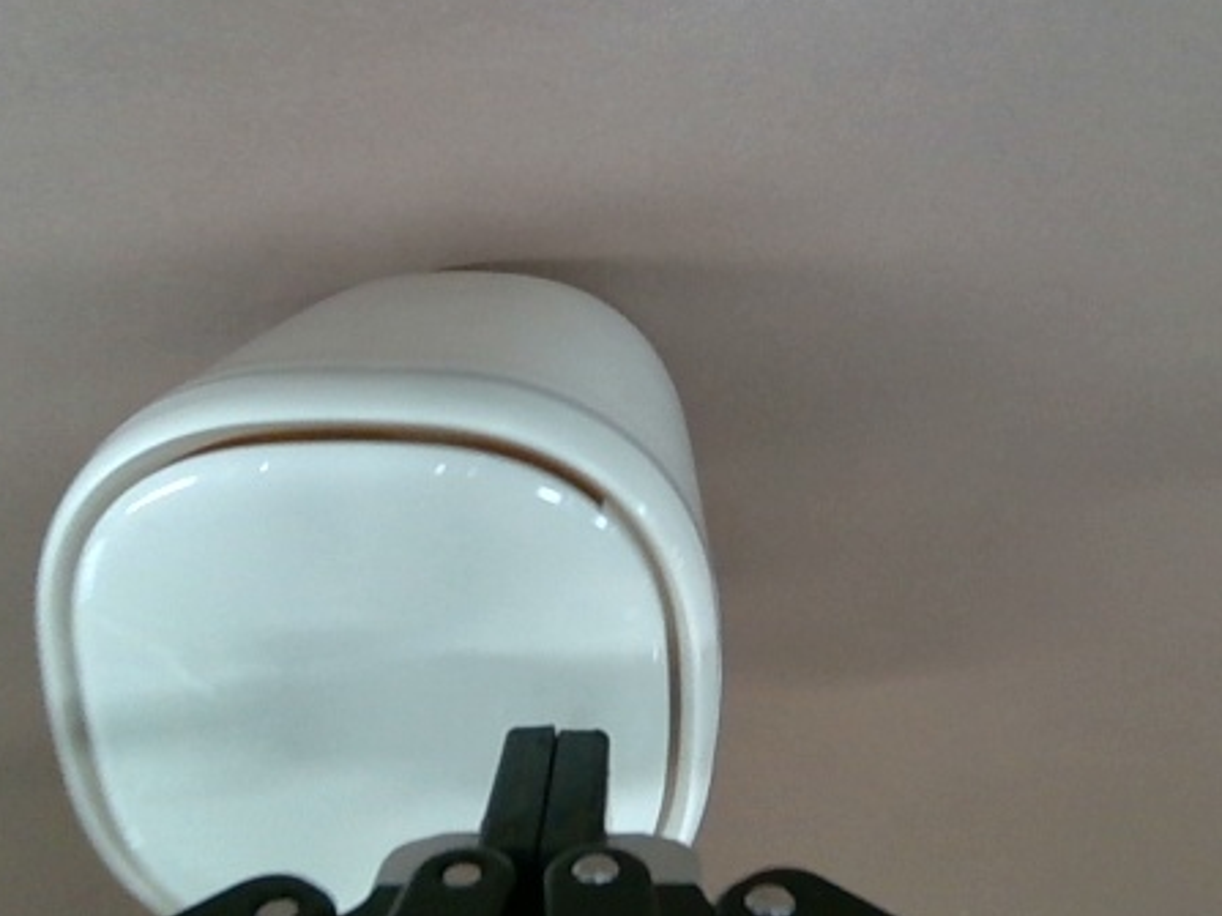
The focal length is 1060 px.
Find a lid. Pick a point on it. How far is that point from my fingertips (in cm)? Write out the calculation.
Where the fingertips would meet: pixel (566, 765), depth ≈ 15.5 cm
Lid: pixel (313, 627), depth ≈ 18.9 cm
Forward = object depth - fingertip depth = 18.9 - 15.5 = 3.4 cm
Right of the fingertips ≈ -4.8 cm
Down from the fingertips ≈ -1.3 cm
Straight-line distance = sqrt(forward^2 + right^2 + down^2) = sqrt(3.4^2 + (-4.8)^2 + (-1.3)^2) = 6.0 cm
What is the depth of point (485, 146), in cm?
29.2
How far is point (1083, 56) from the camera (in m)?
0.279
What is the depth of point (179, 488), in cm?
18.1
